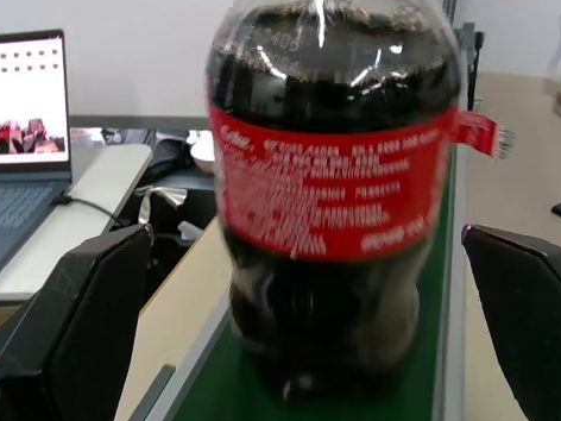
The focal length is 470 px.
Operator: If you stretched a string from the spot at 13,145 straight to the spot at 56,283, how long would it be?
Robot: 779 mm
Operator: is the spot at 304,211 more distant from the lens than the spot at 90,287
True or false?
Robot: True
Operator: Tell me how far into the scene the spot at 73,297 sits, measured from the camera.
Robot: 68 mm
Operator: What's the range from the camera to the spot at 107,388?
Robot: 76 mm
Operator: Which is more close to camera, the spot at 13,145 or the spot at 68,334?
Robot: The spot at 68,334
